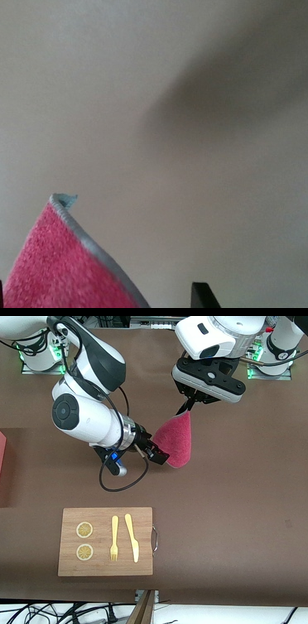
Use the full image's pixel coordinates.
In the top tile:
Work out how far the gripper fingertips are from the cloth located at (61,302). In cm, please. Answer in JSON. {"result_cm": 2.3}
